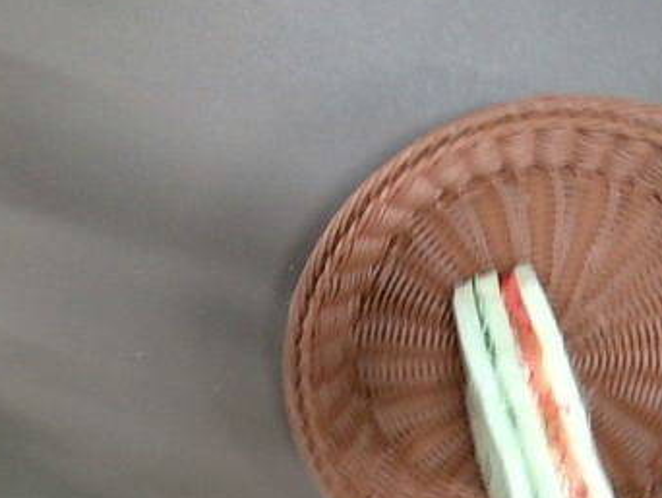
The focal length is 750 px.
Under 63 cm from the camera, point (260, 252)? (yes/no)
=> yes
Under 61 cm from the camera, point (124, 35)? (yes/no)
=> yes
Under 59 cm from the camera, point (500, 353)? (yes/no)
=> yes
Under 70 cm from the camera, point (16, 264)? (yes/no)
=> yes
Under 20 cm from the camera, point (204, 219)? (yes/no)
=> no
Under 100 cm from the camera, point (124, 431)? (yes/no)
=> yes
